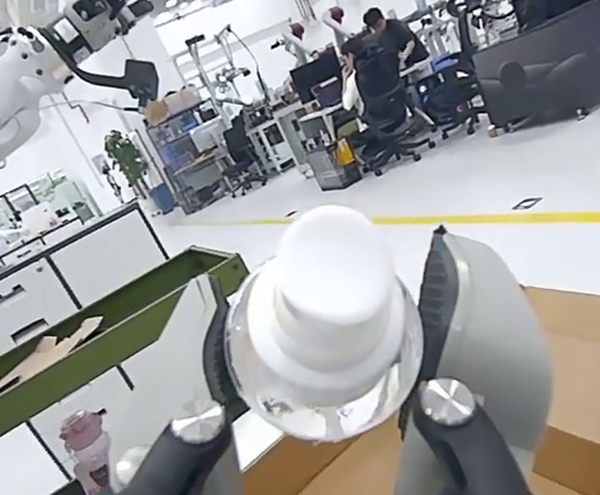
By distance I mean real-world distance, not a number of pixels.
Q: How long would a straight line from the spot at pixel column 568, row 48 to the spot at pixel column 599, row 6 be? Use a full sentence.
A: The vector from the spot at pixel column 568, row 48 to the spot at pixel column 599, row 6 has a length of 30 cm.
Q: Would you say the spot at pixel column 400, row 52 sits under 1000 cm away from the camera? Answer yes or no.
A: Yes.
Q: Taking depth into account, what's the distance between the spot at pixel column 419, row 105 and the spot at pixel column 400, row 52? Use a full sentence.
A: The actual distance between the spot at pixel column 419, row 105 and the spot at pixel column 400, row 52 is close to 52 cm.
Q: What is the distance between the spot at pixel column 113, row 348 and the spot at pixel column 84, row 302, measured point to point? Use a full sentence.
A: A string stretched from the spot at pixel column 113, row 348 to the spot at pixel column 84, row 302 would measure 109 cm.
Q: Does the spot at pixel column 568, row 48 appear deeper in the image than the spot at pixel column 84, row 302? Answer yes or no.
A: Yes.
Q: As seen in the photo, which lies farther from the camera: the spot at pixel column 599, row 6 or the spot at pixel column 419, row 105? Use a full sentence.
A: Of the spot at pixel column 599, row 6 and the spot at pixel column 419, row 105, the one sitting further away is the spot at pixel column 419, row 105.
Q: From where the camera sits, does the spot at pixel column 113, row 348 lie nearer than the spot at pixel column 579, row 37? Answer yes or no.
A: Yes.
